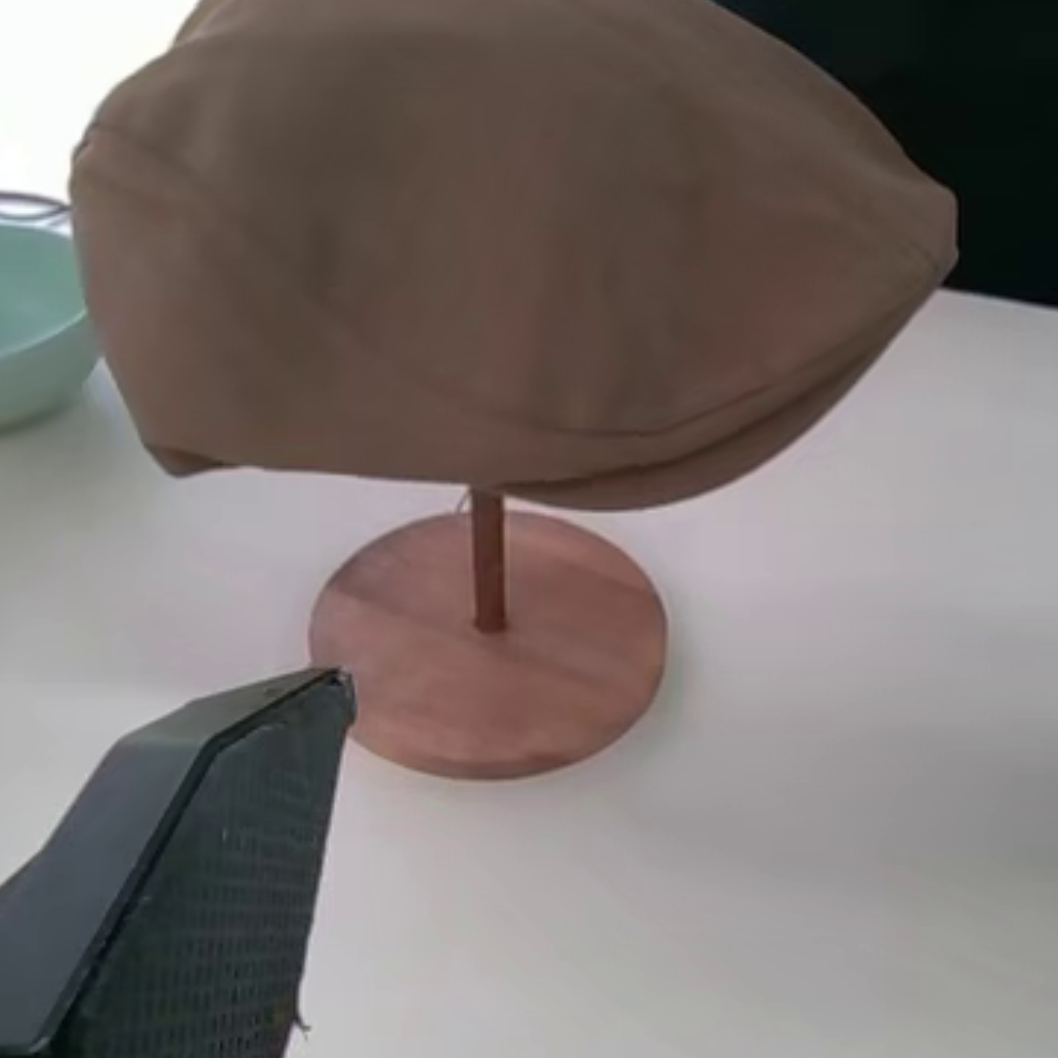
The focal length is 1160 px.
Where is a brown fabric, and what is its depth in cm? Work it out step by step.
Position in the image: (458, 203)
Edge pixels: (75, 174), (954, 254)
Size in pixels = sqrt((954 - 75)^2 + (254 - 174)^2) = 883 px
Actual size: about 20.2 cm
Depth = focal length * actual size / size in pixels = 1160 * 20.2 / 883 = 26.5 cm
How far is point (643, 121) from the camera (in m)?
0.26
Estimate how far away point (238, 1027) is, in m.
0.08
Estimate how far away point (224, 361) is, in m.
0.26
